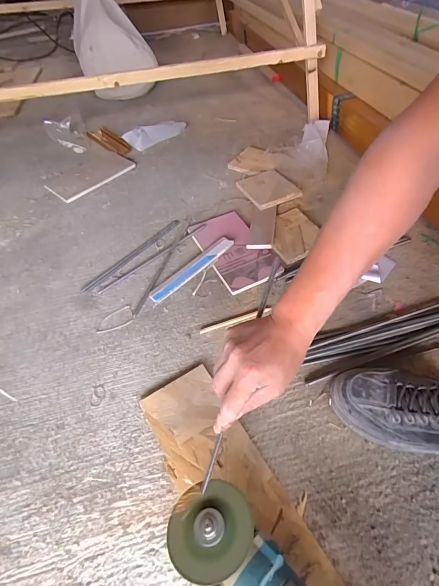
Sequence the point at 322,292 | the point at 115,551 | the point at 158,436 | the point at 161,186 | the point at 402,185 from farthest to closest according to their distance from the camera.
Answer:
the point at 161,186
the point at 158,436
the point at 115,551
the point at 322,292
the point at 402,185

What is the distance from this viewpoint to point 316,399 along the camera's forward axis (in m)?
0.52

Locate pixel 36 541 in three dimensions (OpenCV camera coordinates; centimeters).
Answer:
(-21.6, 29.5, 45.1)

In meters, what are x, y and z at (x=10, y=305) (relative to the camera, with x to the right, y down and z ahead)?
(-0.405, 0.021, 0.719)

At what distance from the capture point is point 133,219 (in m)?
0.85

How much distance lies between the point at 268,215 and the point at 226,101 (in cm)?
73.9

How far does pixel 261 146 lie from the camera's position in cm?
100.7

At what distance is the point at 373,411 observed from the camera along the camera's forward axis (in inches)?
17.76

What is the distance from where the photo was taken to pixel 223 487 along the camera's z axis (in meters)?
0.38

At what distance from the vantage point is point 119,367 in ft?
1.94

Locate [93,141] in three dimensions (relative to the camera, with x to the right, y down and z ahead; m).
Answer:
(-0.407, -0.499, 1.164)

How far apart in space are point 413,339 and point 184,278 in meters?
0.42

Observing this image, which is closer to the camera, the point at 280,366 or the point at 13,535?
the point at 280,366

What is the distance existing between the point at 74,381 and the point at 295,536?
0.39 m

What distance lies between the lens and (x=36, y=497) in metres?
0.48

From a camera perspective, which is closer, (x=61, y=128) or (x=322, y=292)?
(x=322, y=292)

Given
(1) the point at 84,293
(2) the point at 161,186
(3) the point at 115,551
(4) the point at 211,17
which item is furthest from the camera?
(4) the point at 211,17

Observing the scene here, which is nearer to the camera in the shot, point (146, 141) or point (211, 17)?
point (146, 141)

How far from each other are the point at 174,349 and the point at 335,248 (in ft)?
1.13

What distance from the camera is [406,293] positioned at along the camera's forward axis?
0.62m

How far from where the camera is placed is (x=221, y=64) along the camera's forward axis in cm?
89.2

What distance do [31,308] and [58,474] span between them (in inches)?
12.97

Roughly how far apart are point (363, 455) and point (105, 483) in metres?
0.34
